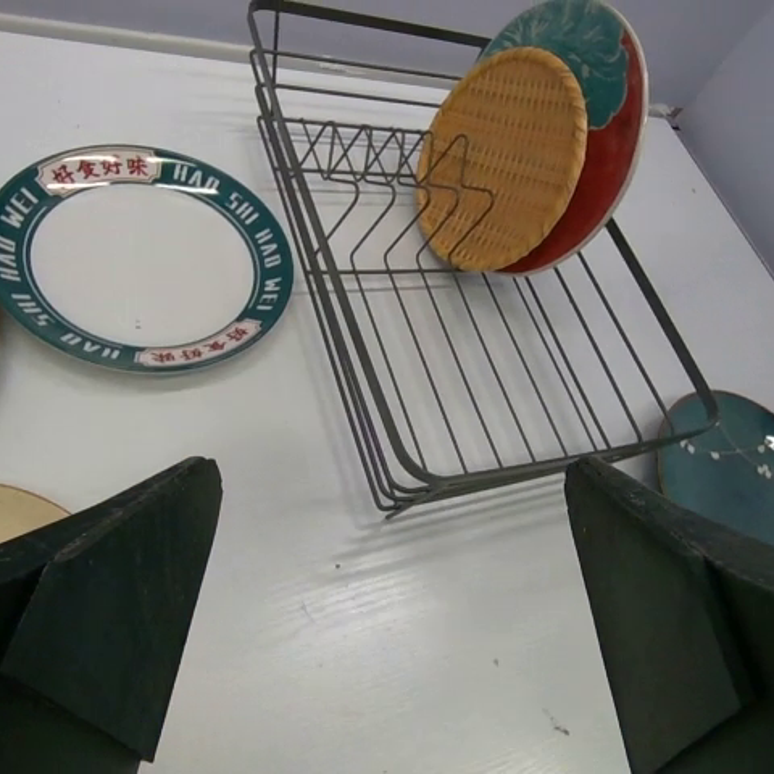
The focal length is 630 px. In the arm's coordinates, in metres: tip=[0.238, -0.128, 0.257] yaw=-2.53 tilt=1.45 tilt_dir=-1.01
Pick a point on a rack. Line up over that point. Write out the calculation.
Rack: at (479, 379)
Where the gripper would land: (246, 650)
Error right in the image ≈ 0.156 m
Error up in the image ≈ 0.214 m
Image right, in the arm's axes = (cos(yaw), sin(yaw)) = (cos(-2.53), sin(-2.53)) = (-0.819, -0.574)
Image up, in the arm's axes = (-sin(yaw), cos(yaw)) = (0.574, -0.819)
Move = error right × image right + error up × image up = 0.156 × (-0.819, -0.574) + 0.214 × (0.574, -0.819) = (-0.005, -0.265) m
New position = tip + move = (0.238, -0.128) + (-0.005, -0.265) = (0.233, -0.393) m
Length of the move = √((-0.005)² + (-0.265)²) = 0.265 m
Lined up before moving (within 0.02 m)? 0.265 ≥ 0.02, so no
